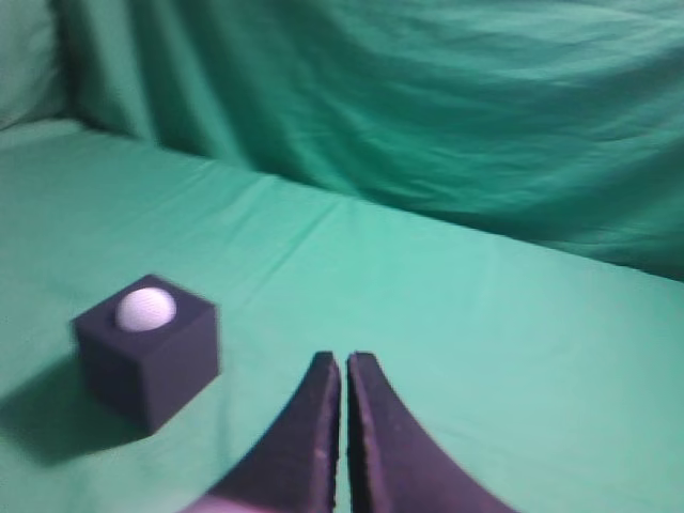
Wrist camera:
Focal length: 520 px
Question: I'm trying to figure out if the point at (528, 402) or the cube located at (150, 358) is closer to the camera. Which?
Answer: cube located at (150, 358)

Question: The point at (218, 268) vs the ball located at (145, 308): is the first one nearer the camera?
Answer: No

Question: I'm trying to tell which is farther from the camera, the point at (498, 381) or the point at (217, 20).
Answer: point at (217, 20)

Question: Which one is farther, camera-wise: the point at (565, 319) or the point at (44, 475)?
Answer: point at (565, 319)

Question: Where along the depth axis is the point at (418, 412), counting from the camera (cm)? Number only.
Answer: 46.3

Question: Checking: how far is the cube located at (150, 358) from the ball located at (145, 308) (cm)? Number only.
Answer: 4.4

